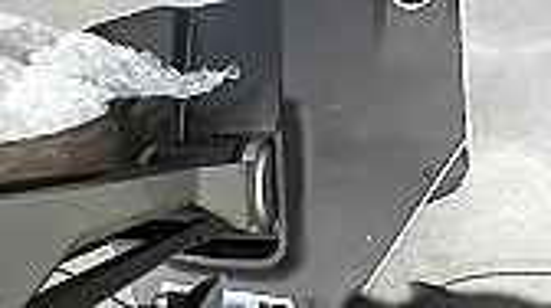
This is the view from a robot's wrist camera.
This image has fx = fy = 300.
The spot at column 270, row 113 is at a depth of 45.0 centimeters.
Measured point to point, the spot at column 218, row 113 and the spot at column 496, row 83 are 53.7 centimeters apart.
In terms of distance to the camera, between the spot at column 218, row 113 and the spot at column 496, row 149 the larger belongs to the spot at column 496, row 149.
